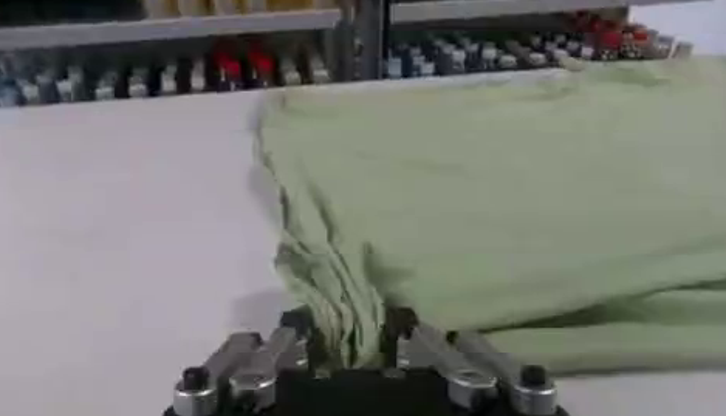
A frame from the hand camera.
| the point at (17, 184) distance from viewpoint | 31.4 cm |
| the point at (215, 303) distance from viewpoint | 22.6 cm |
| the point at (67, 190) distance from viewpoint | 30.7 cm |
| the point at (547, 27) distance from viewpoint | 133.2 cm |
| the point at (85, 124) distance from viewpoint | 38.9 cm |
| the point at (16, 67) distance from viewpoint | 118.6 cm |
